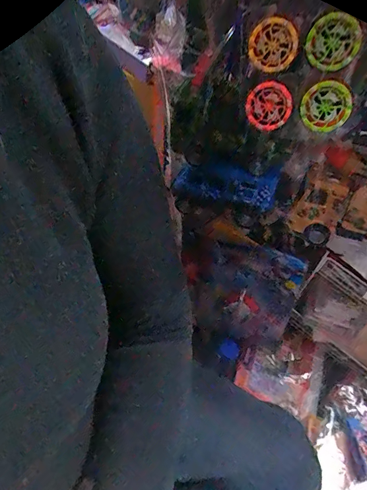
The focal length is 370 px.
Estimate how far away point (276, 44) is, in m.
0.312
